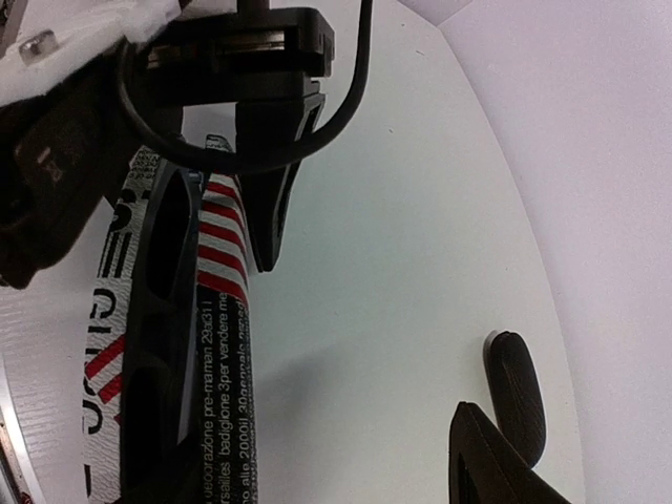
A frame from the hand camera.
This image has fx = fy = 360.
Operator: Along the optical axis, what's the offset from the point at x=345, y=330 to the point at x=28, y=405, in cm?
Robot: approximately -12.6 cm
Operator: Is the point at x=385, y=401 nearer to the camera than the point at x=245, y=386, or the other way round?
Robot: the point at x=245, y=386
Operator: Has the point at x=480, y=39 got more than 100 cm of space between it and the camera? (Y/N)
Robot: N
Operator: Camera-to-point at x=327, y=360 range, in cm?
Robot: approximately 21.6 cm
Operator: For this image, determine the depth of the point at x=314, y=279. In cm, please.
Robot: approximately 23.0 cm
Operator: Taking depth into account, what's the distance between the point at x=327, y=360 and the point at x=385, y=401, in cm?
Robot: approximately 5.9 cm
